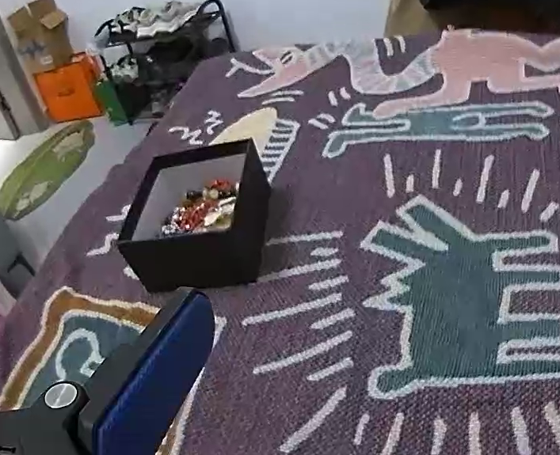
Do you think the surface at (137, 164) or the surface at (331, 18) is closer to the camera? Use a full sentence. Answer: Of the surface at (137, 164) and the surface at (331, 18), the lower depth value goes to the surface at (137, 164).
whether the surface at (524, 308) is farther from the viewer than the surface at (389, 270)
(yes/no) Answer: no
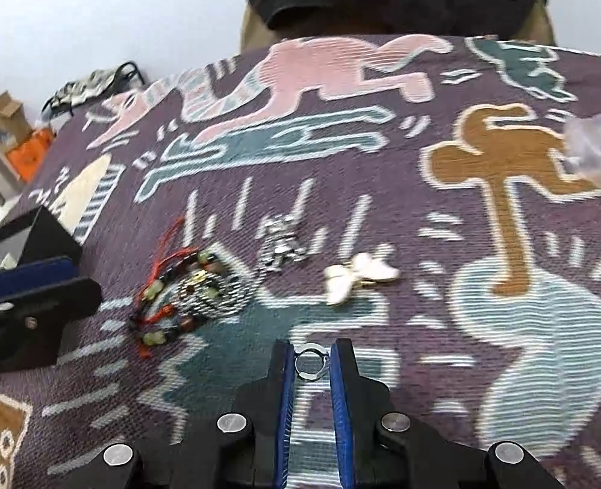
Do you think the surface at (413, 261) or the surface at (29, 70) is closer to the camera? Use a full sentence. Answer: Of the surface at (413, 261) and the surface at (29, 70), the lower depth value goes to the surface at (413, 261).
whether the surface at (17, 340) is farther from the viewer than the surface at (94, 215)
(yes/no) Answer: no
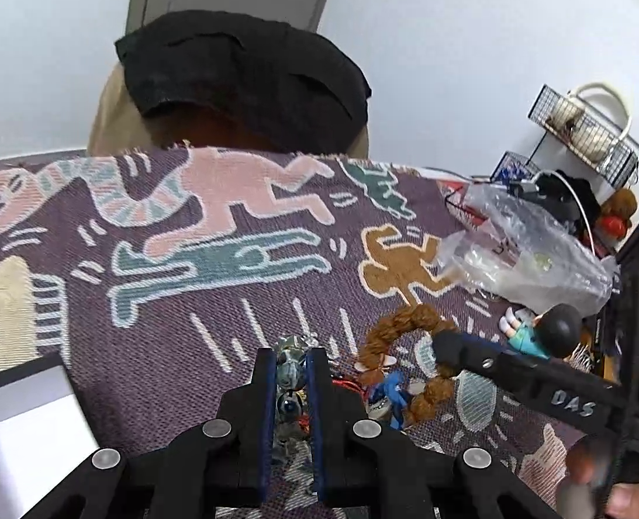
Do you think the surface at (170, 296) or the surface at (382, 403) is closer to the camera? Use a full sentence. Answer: Of the surface at (170, 296) and the surface at (382, 403), the lower depth value goes to the surface at (382, 403).
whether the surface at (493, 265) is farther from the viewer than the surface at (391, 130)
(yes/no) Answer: no
